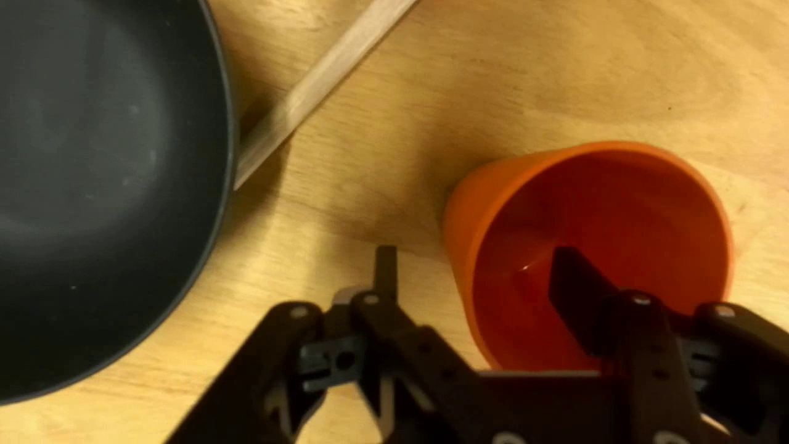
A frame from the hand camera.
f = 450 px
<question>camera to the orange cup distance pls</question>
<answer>0.160 meters.</answer>
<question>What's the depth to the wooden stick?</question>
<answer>Depth: 0.178 meters.</answer>
